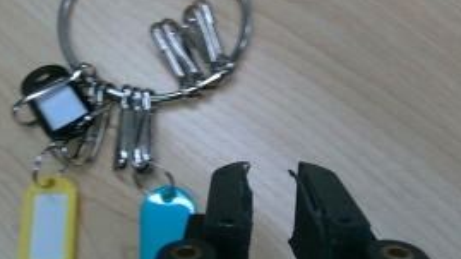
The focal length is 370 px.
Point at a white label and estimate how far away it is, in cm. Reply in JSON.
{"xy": [47, 254], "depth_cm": 14.3}
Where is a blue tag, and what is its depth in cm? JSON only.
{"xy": [168, 206], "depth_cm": 14.7}
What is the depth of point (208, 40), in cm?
16.7
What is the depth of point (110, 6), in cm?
17.3
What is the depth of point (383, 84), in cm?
16.4
